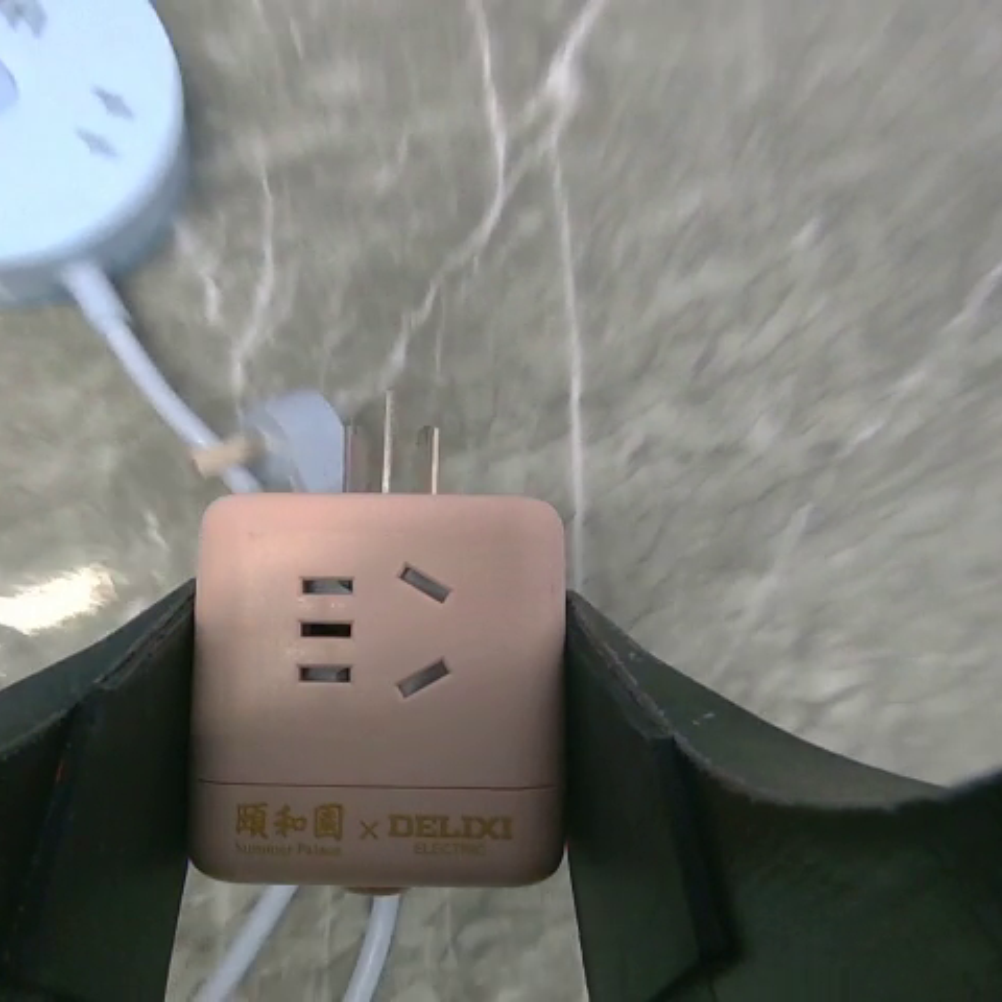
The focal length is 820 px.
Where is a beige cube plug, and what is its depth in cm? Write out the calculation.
Position in the image: (378, 694)
Edges: (376, 886), (379, 496)
Size in the image = √((379 - 376)² + (886 - 496)²) = 390 px
Real size ≈ 5.5 cm
Distance = focal length × real size / size in the image = 820 × 5.5 / 390 = 11.6 cm
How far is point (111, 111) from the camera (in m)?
0.21
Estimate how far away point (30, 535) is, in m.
0.22
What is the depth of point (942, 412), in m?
0.30
